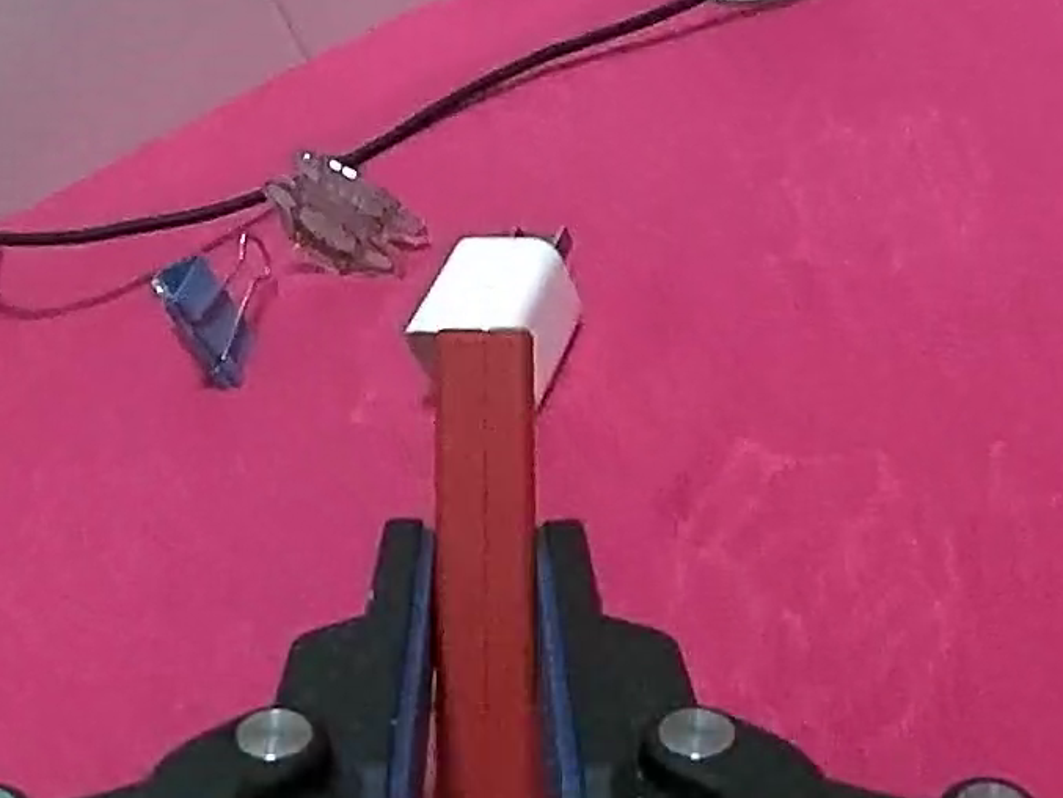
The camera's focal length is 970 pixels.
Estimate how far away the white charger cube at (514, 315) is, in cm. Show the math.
True span ≈ 3.3 cm
Edge pixels: (423, 298), (576, 328)
Span in the image = √((576 − 423)² + (328 − 298)²) = 156 px
Distance = focal length × true span / span in the image = 970 × 3.3 / 156 = 20.5 cm
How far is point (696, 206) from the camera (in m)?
0.235
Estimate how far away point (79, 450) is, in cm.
26.2
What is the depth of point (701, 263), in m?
0.220
